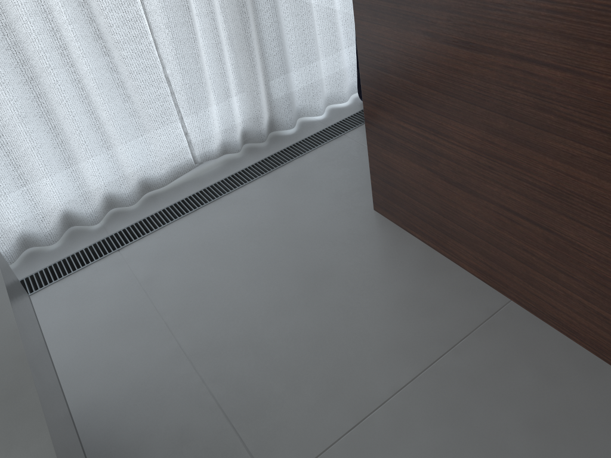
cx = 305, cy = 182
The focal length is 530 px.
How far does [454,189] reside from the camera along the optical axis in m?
1.46

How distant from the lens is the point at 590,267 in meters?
1.18

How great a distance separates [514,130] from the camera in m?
1.19

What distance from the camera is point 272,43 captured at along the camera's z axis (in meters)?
2.20

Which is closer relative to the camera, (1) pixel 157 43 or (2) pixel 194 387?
(2) pixel 194 387

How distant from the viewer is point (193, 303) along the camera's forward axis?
5.40ft

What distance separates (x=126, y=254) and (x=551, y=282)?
138 centimetres

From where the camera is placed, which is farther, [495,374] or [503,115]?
[495,374]

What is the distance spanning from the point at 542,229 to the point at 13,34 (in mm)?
1616

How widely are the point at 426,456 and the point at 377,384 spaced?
206 millimetres

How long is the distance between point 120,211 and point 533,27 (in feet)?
5.47

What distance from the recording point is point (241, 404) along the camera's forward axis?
133cm

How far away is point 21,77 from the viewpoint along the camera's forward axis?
1694mm

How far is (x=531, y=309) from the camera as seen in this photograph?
141 cm

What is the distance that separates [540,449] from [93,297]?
136cm

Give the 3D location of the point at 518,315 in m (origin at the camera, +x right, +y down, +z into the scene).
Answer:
(0.58, 0.36, 1.42)

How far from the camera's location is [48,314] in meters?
1.70

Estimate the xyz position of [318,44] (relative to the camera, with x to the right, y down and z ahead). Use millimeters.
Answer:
(58, -620, 2375)

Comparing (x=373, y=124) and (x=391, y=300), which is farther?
(x=373, y=124)

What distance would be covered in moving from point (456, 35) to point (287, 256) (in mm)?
896

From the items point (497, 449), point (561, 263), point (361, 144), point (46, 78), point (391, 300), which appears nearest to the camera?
point (497, 449)

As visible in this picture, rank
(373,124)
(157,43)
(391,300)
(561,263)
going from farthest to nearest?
(157,43) > (373,124) > (391,300) > (561,263)

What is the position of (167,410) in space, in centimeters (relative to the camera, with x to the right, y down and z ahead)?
(-35, 59, 135)
